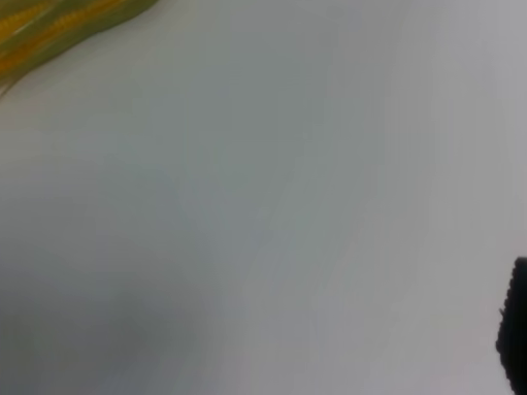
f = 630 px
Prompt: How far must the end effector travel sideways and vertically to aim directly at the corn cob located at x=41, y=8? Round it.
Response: left by 11 cm, up by 0 cm

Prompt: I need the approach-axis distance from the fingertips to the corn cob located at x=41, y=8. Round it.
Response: 30 cm

